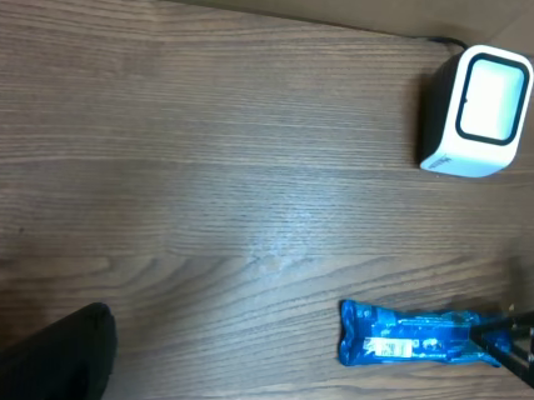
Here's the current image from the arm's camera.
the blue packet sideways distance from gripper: 6.5 centimeters to the right.
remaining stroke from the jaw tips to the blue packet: 22.4 centimeters.
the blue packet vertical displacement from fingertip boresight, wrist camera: 24.1 centimeters down.
